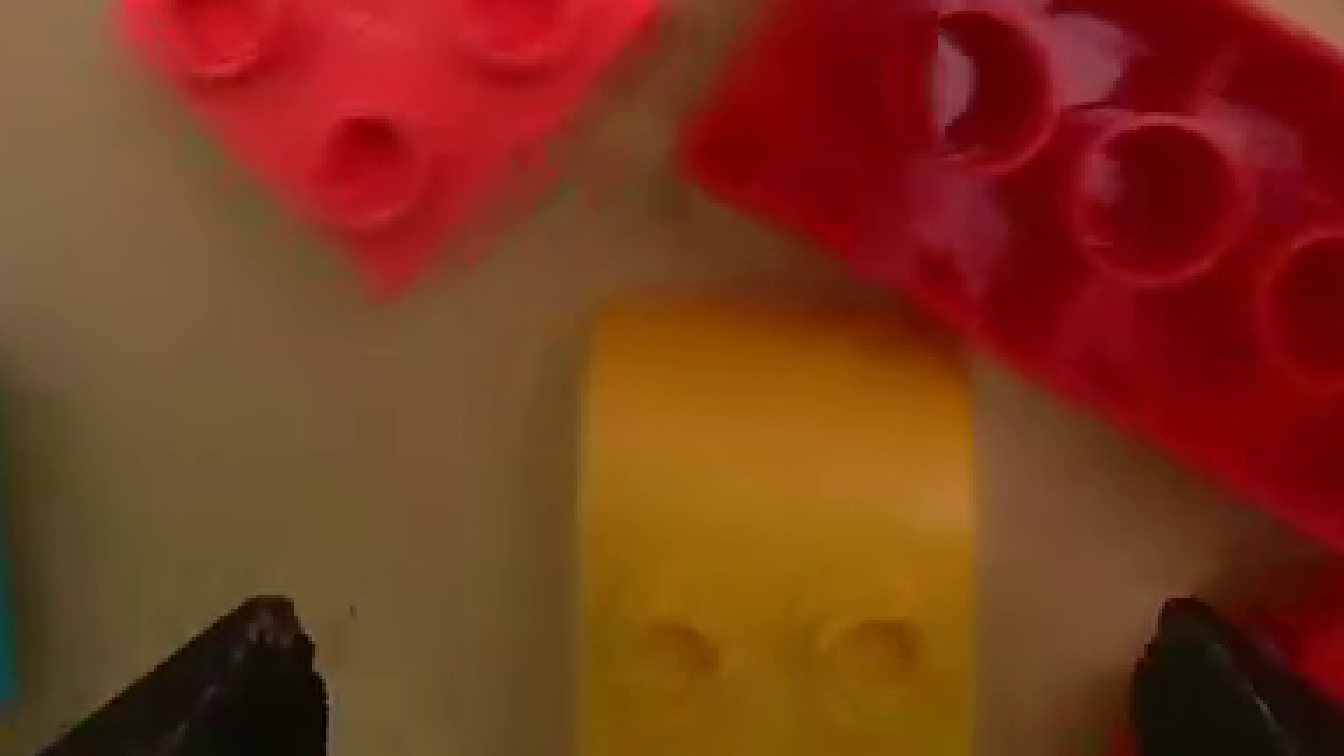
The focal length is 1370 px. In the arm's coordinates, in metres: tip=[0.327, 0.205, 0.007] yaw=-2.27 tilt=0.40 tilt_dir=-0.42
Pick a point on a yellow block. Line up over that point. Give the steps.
Yellow block: pixel (775, 481)
Going straight down, the gripper lands at: (741, 608)
Gap right in the image ≈ 0.003 m
Gap up in the image ≈ 0.010 m
Image right, in the arm's axes = (cos(yaw), sin(yaw)) = (cos(-2.27), sin(-2.27)) = (-0.644, -0.765)
Image up, in the arm's axes = (-sin(yaw), cos(yaw)) = (0.765, -0.644)
Move = gap right * image right + gap up * image up = 0.003 * (-0.644, -0.765) + 0.010 * (0.765, -0.644) = (0.006, -0.009) m
Goal = tip + move = (0.327, 0.205) + (0.006, -0.009) = (0.333, 0.196) m
Distance to move = sqrt(0.006^2 + (-0.009)^2) = 0.011 m
Lined up before moving (within 0.02 m)? 0.011 < 0.02, so yes
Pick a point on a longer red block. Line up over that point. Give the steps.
Longer red block: pixel (1219, 236)
Going straight down, the gripper lands at: (741, 608)
Gap right in the image ≈ 0.036 m
Gap up in the image ≈ 0.030 m
Image right, in the arm's axes = (cos(yaw), sin(yaw)) = (cos(-2.27), sin(-2.27)) = (-0.644, -0.765)
Image up, in the arm's axes = (-sin(yaw), cos(yaw)) = (0.765, -0.644)
Move = gap right * image right + gap up * image up = 0.036 * (-0.644, -0.765) + 0.030 * (0.765, -0.644) = (0.000, -0.047) m
Goal = tip + move = (0.327, 0.205) + (0.000, -0.047) = (0.327, 0.158) m
Distance to move = sqrt(0.000^2 + (-0.047)^2) = 0.047 m
Lined up before moving (within 0.02 m)? 0.047 >= 0.02, so no
